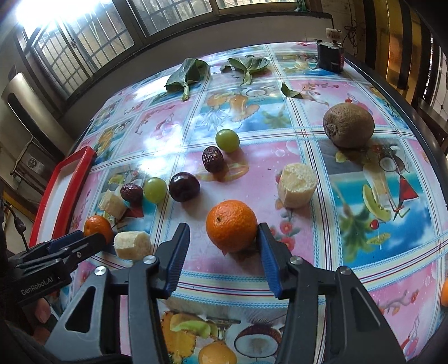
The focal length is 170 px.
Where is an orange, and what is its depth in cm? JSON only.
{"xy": [232, 225], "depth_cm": 9.9}
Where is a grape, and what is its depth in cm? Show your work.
Position in the image: (184, 186)
Opposite edges: (179, 172), (188, 200)
Size in pixels = sqrt((188 - 179)^2 + (200 - 172)^2) = 29 px
Actual size ≈ 2.6 cm
Distance from the camera = focal length * actual size / size in pixels = 170 * 2.6 / 29 = 15.2 cm
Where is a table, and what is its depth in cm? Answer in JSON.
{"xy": [321, 252], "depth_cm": 10.3}
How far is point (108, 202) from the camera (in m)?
0.155
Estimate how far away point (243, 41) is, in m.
0.838
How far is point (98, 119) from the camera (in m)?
0.429
